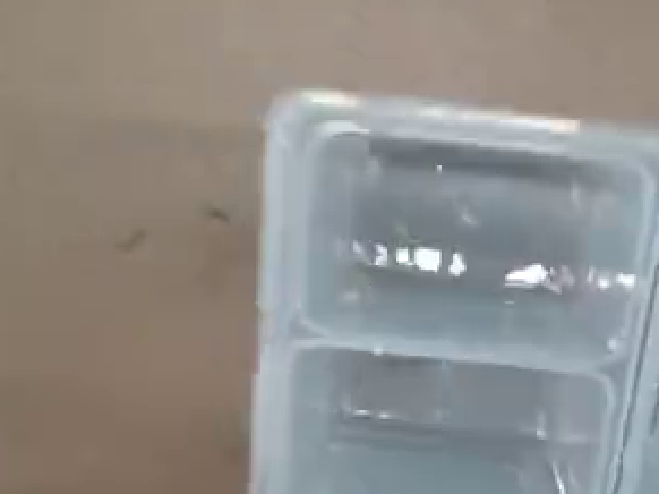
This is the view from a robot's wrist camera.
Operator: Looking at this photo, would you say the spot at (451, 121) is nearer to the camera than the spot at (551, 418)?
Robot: Yes.
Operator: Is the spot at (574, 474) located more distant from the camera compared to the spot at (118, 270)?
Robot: No.
